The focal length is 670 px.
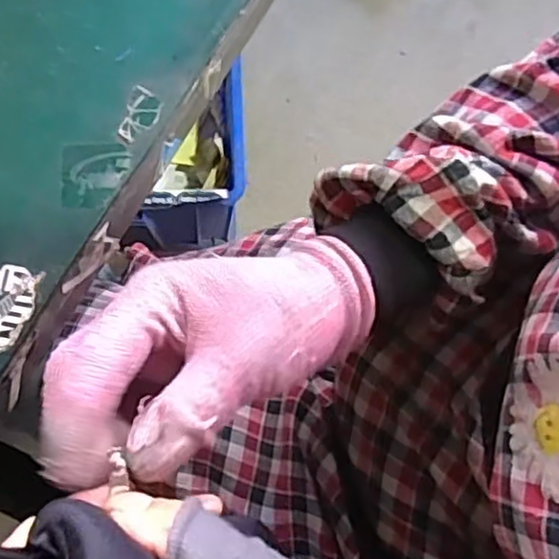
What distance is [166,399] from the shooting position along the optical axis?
0.25 meters

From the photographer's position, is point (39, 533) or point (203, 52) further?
point (203, 52)

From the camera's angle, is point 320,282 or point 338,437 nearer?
point 320,282

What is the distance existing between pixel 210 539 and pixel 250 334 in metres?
0.07

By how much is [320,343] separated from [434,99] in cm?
96.0

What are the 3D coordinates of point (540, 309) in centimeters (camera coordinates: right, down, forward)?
(10.1, 1.1, 27.5)

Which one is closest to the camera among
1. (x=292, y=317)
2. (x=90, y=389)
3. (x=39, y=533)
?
(x=39, y=533)

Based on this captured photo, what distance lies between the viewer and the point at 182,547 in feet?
0.71

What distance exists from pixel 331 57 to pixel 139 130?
33.56 inches

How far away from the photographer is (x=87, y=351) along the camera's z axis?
24.5cm

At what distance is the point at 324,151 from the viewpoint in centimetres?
107.9

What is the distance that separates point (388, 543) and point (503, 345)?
12.9 centimetres

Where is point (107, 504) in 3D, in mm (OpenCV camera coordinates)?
(-62, 80, 235)

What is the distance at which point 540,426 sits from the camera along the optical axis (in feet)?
0.86

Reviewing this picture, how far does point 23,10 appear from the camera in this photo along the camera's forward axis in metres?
0.34

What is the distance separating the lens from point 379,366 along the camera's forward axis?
0.40 m

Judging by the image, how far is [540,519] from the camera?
10.07 inches

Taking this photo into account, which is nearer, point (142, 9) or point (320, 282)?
point (320, 282)

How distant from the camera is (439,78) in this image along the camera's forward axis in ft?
3.73

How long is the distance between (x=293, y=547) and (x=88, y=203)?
9.17 inches

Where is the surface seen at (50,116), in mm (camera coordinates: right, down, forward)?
(-118, -84, 328)

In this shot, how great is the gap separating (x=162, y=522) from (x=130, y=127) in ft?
0.63

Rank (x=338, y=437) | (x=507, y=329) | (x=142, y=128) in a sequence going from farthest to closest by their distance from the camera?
(x=338, y=437) → (x=507, y=329) → (x=142, y=128)
